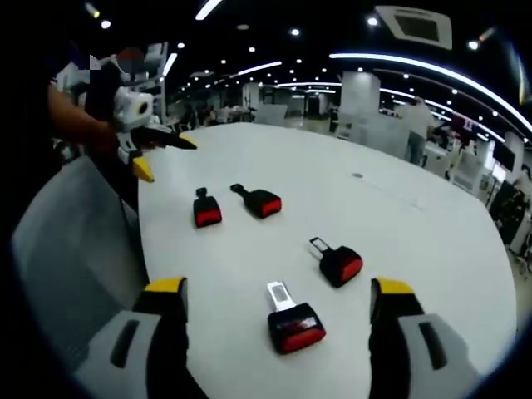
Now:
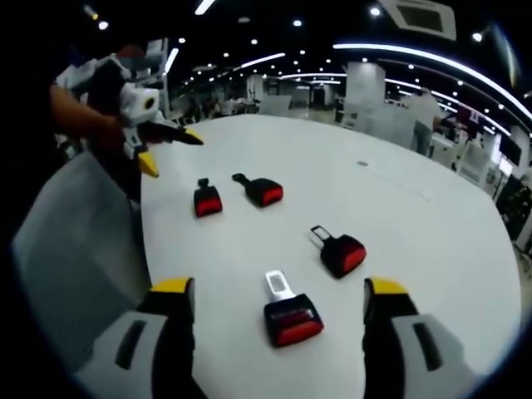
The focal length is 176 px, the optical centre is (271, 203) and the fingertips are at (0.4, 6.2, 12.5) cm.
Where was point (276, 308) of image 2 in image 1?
[280, 317]
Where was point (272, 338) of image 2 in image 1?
[276, 346]
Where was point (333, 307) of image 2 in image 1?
[333, 315]
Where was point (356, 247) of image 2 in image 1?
[353, 257]
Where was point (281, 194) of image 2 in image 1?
[279, 206]
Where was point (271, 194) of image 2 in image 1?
[270, 206]
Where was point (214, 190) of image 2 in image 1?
[213, 201]
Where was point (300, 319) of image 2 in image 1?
[304, 327]
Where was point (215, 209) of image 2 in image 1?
[215, 220]
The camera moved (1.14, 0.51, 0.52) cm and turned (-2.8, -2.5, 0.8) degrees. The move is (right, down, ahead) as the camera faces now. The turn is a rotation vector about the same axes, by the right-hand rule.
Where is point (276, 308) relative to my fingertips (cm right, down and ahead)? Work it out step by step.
In image 1: (280, 317)
Lens distortion: large, but it has little effect on this depth
Corrected for the turn = (280, 317) rotated by (2.8, 2.5, -0.8) degrees = (289, 305)
Parallax in x = 289 - 276 = 13 px
Pixels from centre = 289 - 271 = 18 px
Depth = (focal length · move right - pixels from centre · move ahead) / parallax = (176 · 1.14 - 18 · 0.52) / 13 = (200.64 - 9.36) / 13 = 191.28 / 13 = 14.7 cm
Right of the camera ≈ 0.4 cm
Down from the camera ≈ 10.0 cm
From the fingertips = (right, down, depth) - fingertips = (0.4, 10.0, 14.7) - (0.4, 6.2, 12.5) = (0.0, 3.8, 2.2) cm
Is that point where the fingertips would close? no
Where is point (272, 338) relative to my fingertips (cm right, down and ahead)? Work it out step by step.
In image 1: (276, 346)
Lens distortion: too large to triangulate
Estimated depth ≈ 13.3 cm
Right of the camera ≈ 0.0 cm
Down from the camera ≈ 13.0 cm
From the fingertips = (right, down, depth) - fingertips = (0.0, 13.0, 13.3) - (0.4, 6.2, 12.5) = (-0.4, 6.8, 0.8) cm
Is that point where the fingertips would close? no
